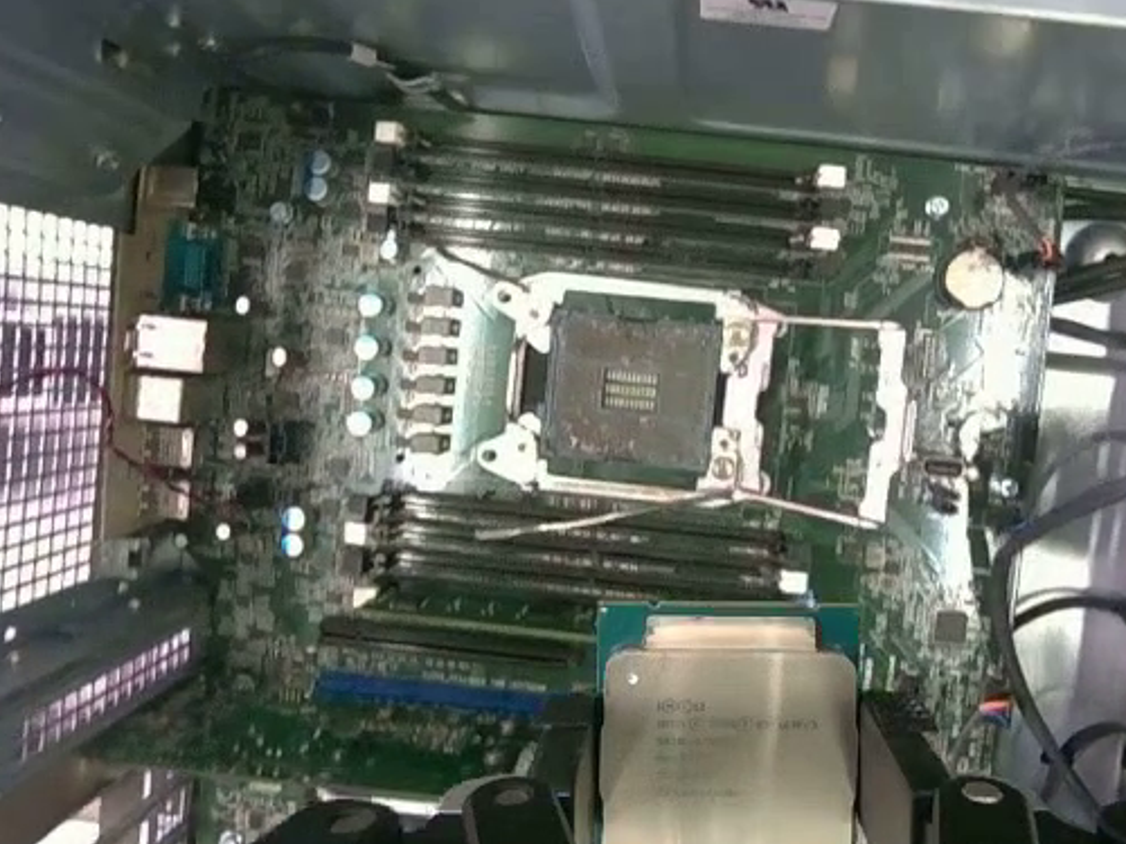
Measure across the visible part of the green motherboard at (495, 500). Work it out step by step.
Actual size ≈ 28.0 cm
Edges: (194, 470), (985, 551)
Size in the image = √((985 - 194)² + (551 - 470)²) = 795 px
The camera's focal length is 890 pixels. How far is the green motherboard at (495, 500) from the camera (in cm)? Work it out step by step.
Depth = focal length × actual size / size in the image = 890 × 28.0 / 795 = 31.3 cm
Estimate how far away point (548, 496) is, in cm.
31.6
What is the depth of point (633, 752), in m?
0.14
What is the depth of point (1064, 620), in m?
0.33
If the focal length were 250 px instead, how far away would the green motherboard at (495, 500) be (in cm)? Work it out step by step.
Depth = focal length × actual size / size in the image = 250 × 28.0 / 795 = 8.8 cm
